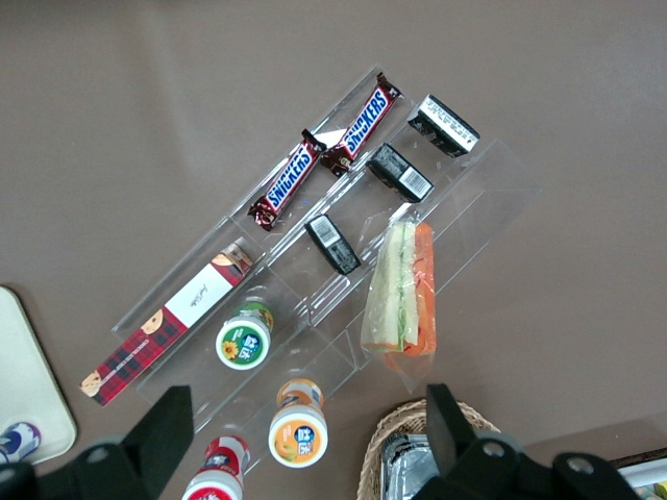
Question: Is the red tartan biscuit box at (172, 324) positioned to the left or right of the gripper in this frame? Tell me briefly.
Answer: Going by the photo, left.

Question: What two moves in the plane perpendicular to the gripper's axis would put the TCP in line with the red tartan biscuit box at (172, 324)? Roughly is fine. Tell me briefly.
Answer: It's 7 inches left and 3 inches down.

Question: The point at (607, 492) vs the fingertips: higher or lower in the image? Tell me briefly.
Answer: The point at (607, 492) is lower in the image.

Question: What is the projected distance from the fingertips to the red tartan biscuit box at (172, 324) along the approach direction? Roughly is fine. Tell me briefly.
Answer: 12 inches more.

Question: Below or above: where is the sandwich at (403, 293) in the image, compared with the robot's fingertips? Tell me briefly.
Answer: In the image, the sandwich at (403, 293) is above the robot's fingertips.

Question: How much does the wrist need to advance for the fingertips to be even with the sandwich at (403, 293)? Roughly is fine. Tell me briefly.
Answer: Something like 9 inches.

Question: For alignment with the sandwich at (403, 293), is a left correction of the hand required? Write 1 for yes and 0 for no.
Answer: 0

